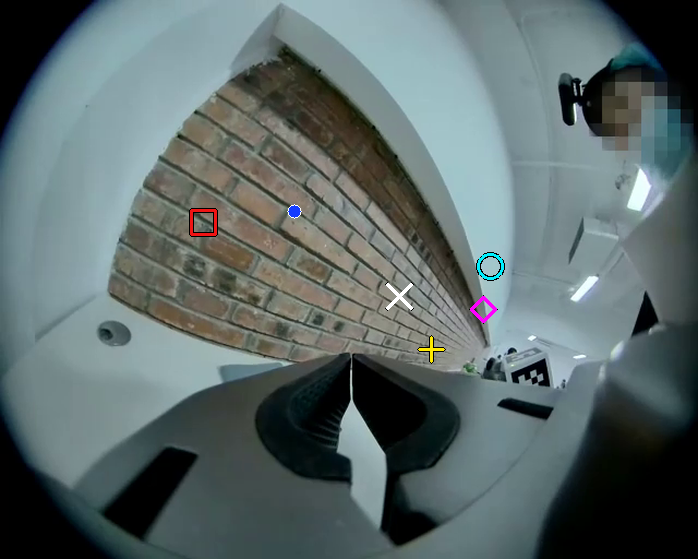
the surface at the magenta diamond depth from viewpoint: 1311 mm
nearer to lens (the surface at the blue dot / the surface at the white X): the surface at the blue dot
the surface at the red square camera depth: 253 mm
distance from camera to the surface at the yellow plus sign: 1031 mm
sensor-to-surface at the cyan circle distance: 963 mm
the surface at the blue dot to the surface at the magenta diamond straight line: 1764 mm
